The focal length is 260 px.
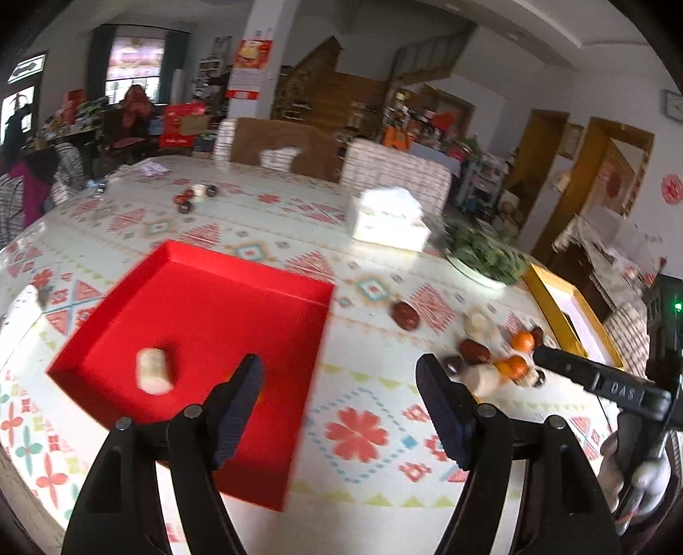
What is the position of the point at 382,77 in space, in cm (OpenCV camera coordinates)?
(72.6, -362.2, 339.6)

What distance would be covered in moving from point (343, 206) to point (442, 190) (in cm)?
55.9

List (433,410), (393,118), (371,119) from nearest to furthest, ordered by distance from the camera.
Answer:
(433,410) → (393,118) → (371,119)

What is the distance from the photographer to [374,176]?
2.965 feet

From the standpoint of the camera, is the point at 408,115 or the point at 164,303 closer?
the point at 164,303

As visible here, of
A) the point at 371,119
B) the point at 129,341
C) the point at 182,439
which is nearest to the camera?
the point at 182,439

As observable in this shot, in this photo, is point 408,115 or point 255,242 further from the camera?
point 408,115

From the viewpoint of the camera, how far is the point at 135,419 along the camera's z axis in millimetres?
150

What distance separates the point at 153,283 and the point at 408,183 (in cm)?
90.2

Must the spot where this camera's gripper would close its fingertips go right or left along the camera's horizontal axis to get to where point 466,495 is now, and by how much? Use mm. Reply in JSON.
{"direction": "right", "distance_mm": 30}

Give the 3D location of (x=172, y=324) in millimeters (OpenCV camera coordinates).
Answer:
(-178, 38, 236)

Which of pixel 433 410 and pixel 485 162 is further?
pixel 485 162

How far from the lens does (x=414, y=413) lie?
23.2 centimetres

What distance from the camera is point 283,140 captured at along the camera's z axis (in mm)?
828

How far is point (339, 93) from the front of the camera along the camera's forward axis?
3.203 metres

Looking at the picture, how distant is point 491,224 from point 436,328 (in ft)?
12.529

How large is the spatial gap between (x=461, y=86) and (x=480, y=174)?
1812 mm

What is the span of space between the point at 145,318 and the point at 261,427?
6.85 inches

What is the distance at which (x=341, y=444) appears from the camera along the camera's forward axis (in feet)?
0.638

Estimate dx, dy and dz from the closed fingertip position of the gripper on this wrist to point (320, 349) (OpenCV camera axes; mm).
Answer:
(-20, 28, 133)

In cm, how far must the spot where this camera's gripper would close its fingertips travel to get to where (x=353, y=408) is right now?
12.2

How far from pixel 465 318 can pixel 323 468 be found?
0.301 metres

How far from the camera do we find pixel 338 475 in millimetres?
172

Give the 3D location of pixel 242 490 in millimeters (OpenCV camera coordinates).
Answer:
(-72, 149, 140)

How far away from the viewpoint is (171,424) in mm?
65

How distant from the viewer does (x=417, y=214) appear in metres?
0.485

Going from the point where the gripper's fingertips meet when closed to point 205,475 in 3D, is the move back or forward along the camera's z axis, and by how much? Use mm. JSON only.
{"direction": "back", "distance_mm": 83}
